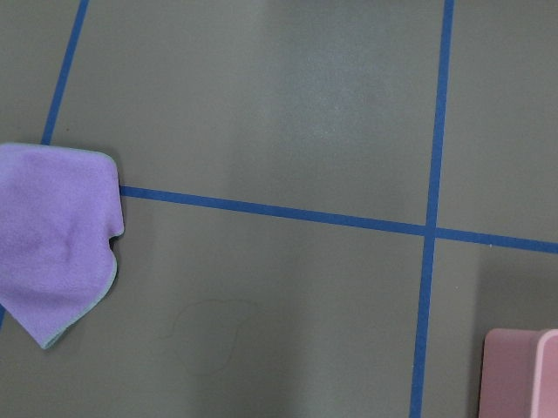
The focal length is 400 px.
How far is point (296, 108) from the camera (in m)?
0.414
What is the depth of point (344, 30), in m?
0.427
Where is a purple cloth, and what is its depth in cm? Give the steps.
Location: (61, 211)
Opposite edges: (61, 148), (61, 333)
Size in pixels = 333 - 148 = 185 px
Physical size ≈ 17.4 cm
Depth = focal length × physical size / size in pixels = 400 × 17.4 / 185 = 37.6 cm
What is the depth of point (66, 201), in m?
0.375
